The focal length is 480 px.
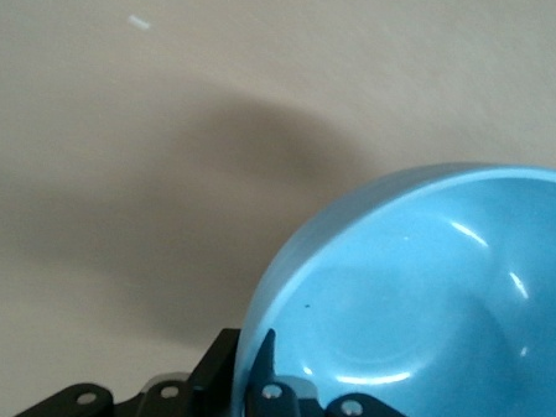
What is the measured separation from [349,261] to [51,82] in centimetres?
14.7

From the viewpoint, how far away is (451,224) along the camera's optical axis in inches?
6.87

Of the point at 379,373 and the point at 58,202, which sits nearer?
the point at 379,373

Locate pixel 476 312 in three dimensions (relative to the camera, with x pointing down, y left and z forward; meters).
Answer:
(0.040, -0.076, 0.186)

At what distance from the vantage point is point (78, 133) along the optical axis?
0.696 ft

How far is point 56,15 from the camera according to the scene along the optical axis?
0.20 meters

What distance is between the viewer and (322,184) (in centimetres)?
24.0

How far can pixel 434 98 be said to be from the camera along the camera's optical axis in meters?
0.23

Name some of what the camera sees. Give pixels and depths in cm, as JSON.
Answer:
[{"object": "blue bowl", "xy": [466, 326], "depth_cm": 18.7}]

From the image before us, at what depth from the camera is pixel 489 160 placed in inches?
9.80

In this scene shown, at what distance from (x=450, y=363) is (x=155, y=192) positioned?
14.8 centimetres

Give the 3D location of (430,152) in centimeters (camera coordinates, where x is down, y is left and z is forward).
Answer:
(-2.8, -7.7, 24.2)

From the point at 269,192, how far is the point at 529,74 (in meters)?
0.14

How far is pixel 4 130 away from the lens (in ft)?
0.68

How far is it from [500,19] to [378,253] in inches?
5.34

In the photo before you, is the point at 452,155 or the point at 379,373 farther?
the point at 452,155

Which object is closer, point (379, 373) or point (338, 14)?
point (379, 373)

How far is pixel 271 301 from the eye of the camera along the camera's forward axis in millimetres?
121
